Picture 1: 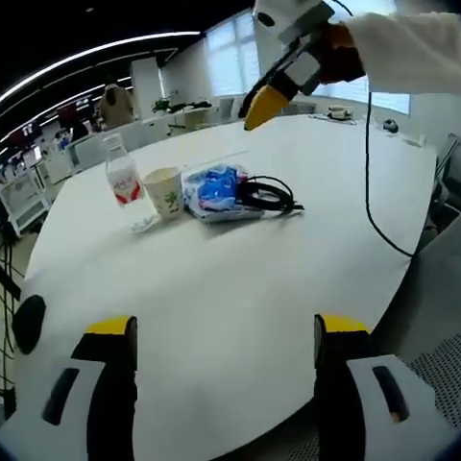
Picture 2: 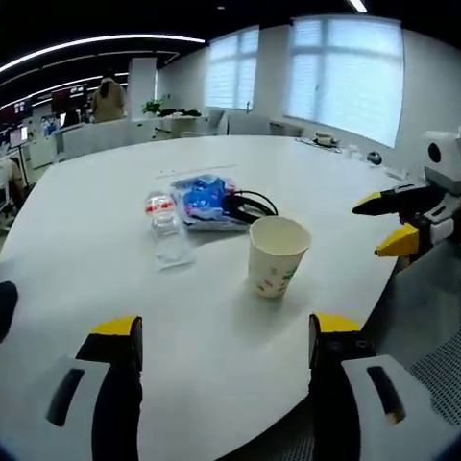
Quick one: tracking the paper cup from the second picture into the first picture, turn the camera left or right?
left

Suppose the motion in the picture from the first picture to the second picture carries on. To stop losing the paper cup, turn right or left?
right

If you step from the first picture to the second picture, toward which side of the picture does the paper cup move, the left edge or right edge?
right edge

